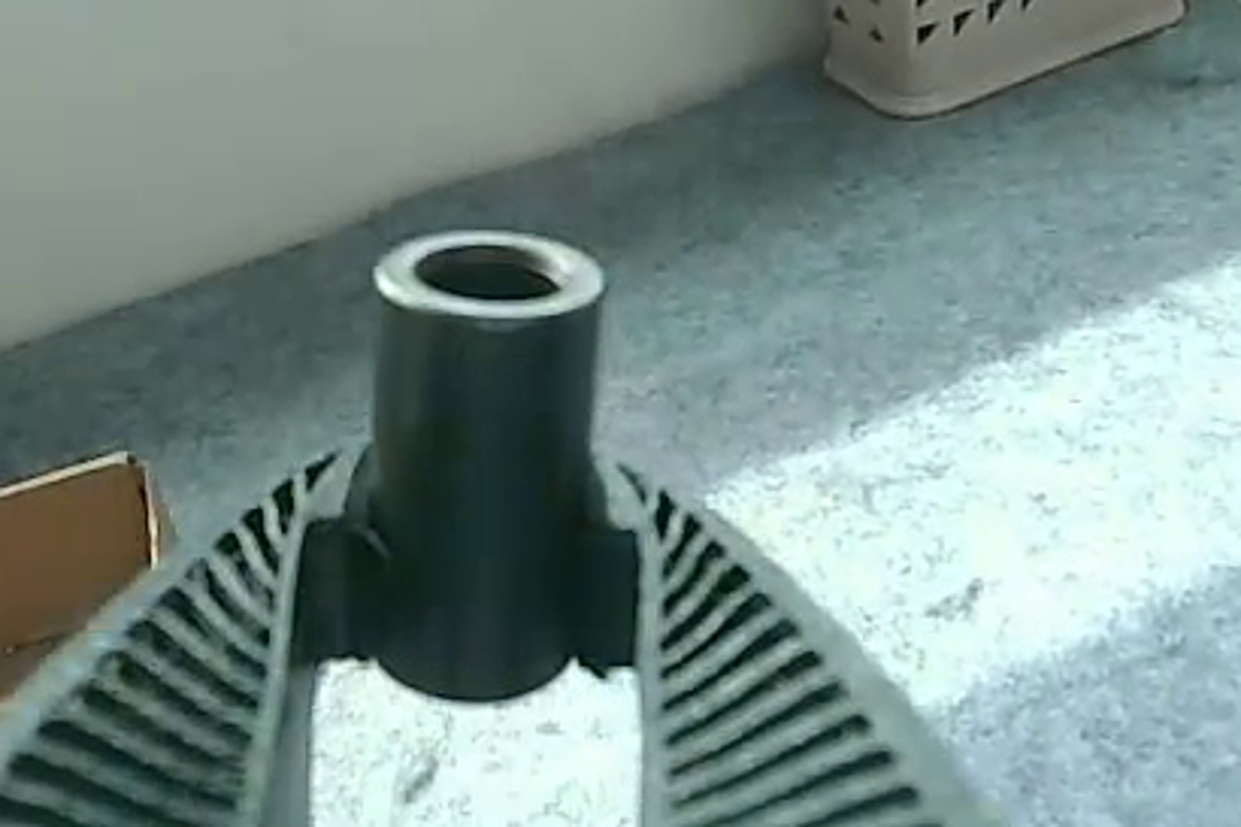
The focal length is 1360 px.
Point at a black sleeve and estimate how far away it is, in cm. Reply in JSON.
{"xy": [485, 404], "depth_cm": 10.0}
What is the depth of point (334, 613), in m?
0.107
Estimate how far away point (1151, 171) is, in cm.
48.3
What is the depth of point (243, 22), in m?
0.497
